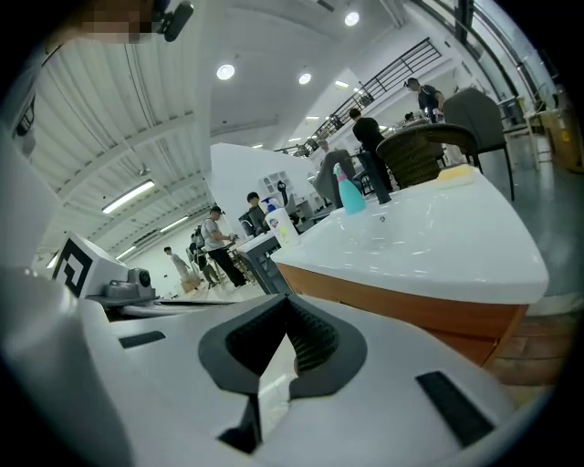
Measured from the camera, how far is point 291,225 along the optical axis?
47.5 centimetres

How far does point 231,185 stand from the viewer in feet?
10.88

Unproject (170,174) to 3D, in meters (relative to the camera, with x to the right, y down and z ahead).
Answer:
(-2.678, -1.184, 2.402)

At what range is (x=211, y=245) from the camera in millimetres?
2294

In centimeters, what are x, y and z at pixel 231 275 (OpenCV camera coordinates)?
(-114.2, 95.3, 249.9)

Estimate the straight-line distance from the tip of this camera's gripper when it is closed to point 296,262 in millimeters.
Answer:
263

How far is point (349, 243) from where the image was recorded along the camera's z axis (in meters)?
0.30

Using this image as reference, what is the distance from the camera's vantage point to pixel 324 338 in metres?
0.06

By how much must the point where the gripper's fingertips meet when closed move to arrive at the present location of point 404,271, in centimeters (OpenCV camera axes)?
(15.1, 0.2, 3.2)

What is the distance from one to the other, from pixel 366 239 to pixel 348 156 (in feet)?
3.03

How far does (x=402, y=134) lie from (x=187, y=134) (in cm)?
286.8

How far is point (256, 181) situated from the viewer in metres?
3.77

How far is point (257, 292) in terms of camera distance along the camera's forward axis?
2081mm

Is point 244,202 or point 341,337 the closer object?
point 341,337

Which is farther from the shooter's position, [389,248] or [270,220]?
[270,220]

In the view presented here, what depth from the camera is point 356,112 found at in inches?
70.62

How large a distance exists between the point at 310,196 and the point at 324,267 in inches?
183.25

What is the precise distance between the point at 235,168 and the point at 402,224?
13.176 ft

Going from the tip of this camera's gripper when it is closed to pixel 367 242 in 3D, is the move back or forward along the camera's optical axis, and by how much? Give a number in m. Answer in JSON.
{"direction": "forward", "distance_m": 0.152}

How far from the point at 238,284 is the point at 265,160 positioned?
144.30 inches

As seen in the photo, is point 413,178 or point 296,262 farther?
point 413,178

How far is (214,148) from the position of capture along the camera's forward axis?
10.759 feet

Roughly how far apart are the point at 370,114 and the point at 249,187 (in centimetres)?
500.5

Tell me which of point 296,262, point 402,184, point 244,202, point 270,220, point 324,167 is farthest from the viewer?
point 244,202

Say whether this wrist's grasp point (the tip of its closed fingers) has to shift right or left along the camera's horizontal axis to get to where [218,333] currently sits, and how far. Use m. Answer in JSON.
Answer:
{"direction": "left", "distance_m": 0.027}

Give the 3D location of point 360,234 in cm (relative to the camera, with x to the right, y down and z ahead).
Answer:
(16.9, 1.8, 30.5)

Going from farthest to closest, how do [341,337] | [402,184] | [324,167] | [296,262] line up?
1. [324,167]
2. [402,184]
3. [296,262]
4. [341,337]
